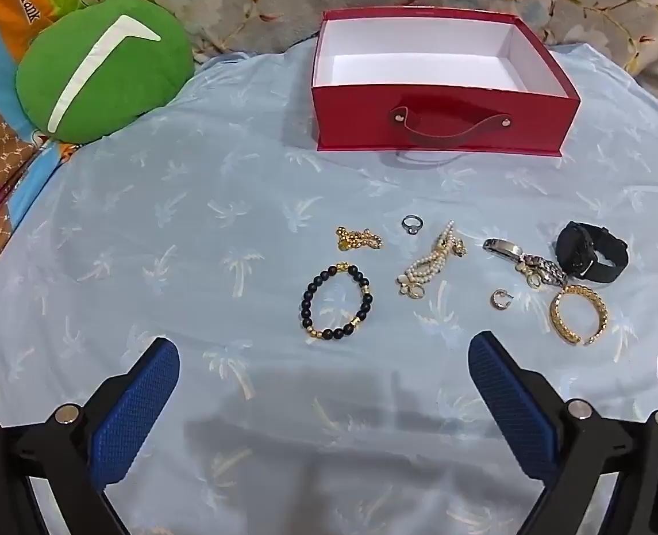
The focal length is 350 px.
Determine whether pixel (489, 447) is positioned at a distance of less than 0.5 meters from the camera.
yes
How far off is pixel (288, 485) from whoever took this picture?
about 0.208 meters
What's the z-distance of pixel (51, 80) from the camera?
about 0.410 meters
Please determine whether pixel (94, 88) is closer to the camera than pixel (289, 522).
no
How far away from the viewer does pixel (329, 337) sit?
about 0.270 meters
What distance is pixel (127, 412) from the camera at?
about 0.074 meters
